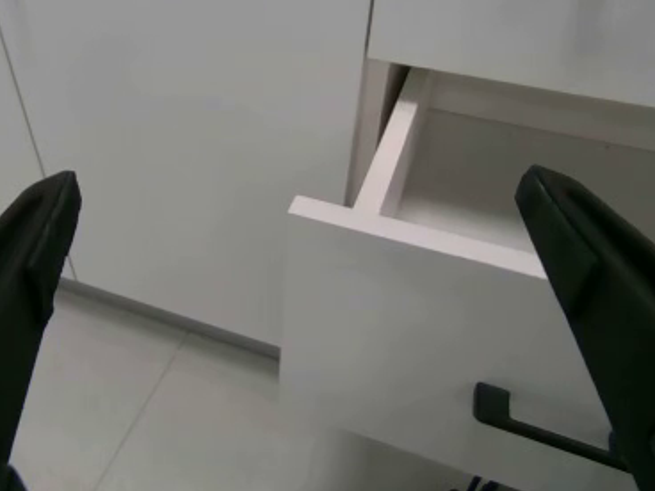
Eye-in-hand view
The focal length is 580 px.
In the depth comparison of the cabinet doors located at (175,57) and the pulled-out drawer located at (408,297), the closer one is the pulled-out drawer.
The estimated depth of the spot at (25,118) from the camera is 635 mm.
When the spot at (136,242) and the spot at (474,406) are compared by distance to the camera, the closer is the spot at (474,406).
In this image, the depth of the spot at (310,48) is roughly 495 mm.
The depth of the spot at (460,401) is 425 mm.
